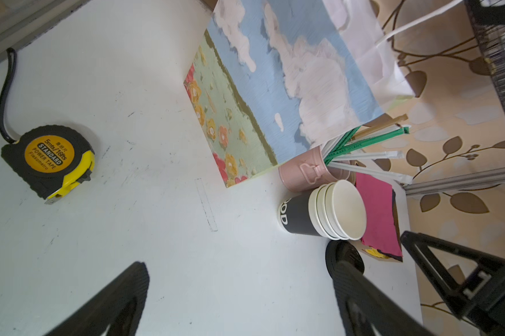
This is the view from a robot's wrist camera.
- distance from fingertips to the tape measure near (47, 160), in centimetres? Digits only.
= 25.4
